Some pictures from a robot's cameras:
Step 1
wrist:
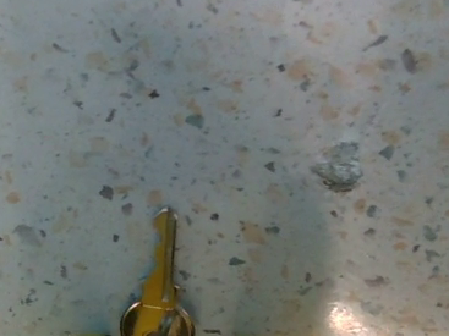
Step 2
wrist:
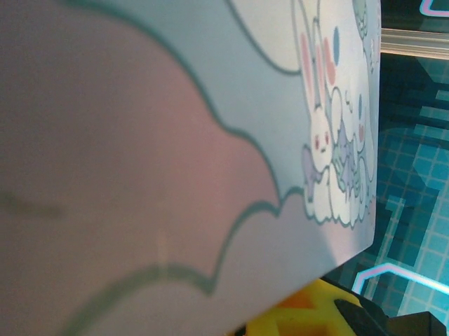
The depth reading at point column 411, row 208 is 23 inches.
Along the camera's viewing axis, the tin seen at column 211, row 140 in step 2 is 2 inches out.
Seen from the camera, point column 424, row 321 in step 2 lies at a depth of 4 inches.
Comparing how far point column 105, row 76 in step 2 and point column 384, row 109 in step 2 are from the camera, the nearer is point column 105, row 76 in step 2.
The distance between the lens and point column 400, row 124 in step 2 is 25 inches.
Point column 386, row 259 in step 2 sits 24 inches from the camera.
